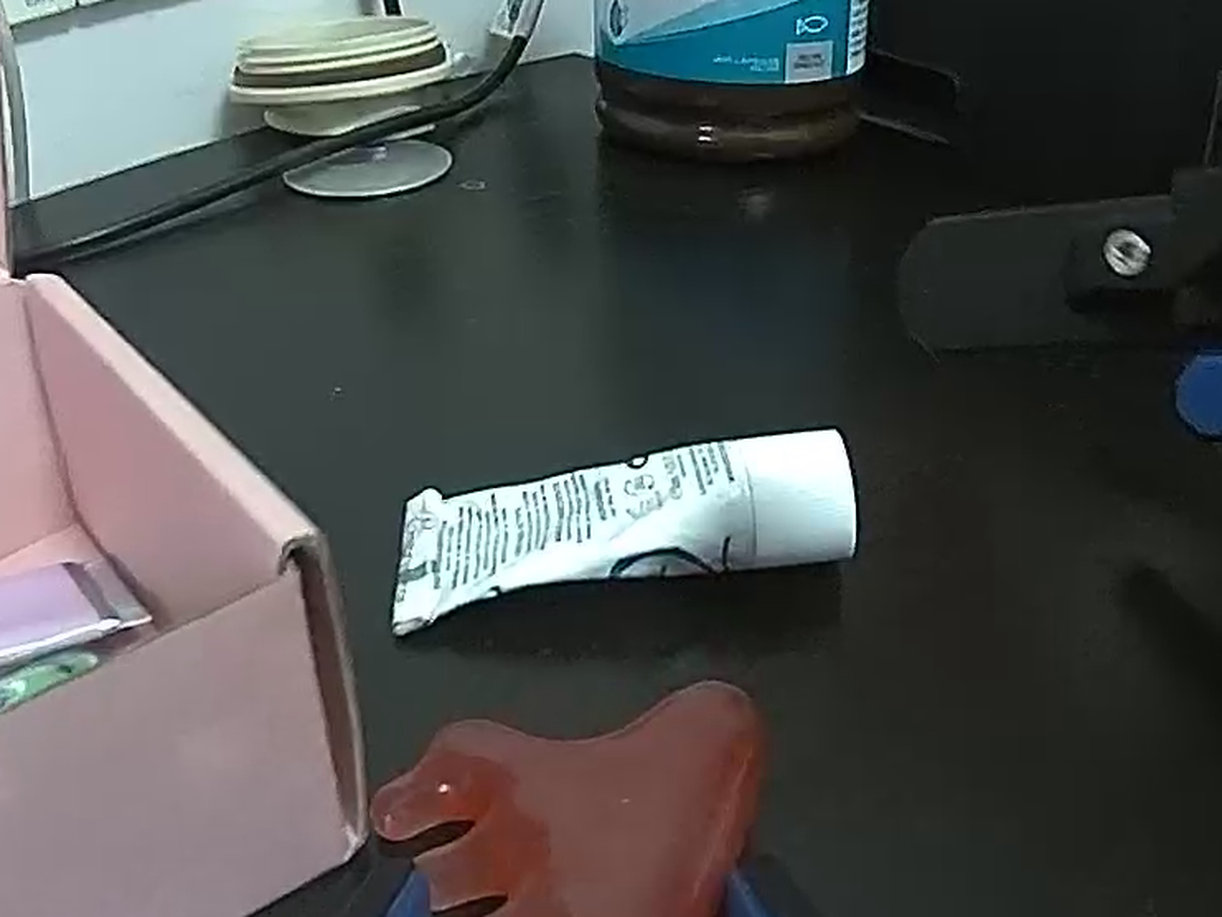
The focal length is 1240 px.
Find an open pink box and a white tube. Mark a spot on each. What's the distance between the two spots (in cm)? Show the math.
Open pink box: at (178, 797), depth ≈ 15.0 cm
White tube: at (640, 525), depth ≈ 21.9 cm
Gap in the image plane ≈ 7.3 cm
Depth gap = 21.9 − 15.0 = 6.9 cm
Total distance = √(gap in the image plane² + depth gap²) = √(7.3² + 6.9²) = 10.0 cm
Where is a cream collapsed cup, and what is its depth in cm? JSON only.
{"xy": [343, 71], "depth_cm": 42.0}
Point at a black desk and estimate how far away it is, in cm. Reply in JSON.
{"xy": [904, 714], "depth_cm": 20.2}
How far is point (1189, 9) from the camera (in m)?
0.340
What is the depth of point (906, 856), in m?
0.179
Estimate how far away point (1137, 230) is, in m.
0.130
